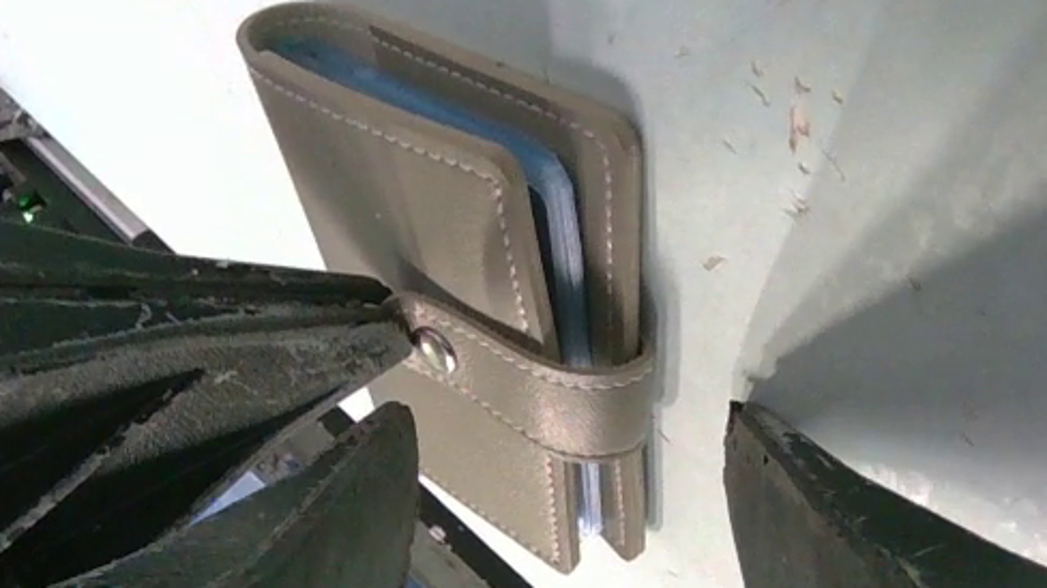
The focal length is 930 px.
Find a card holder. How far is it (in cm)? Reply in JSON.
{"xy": [458, 299], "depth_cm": 15.1}
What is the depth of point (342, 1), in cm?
16.0
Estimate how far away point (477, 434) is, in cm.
17.4
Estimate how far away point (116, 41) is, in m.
0.252
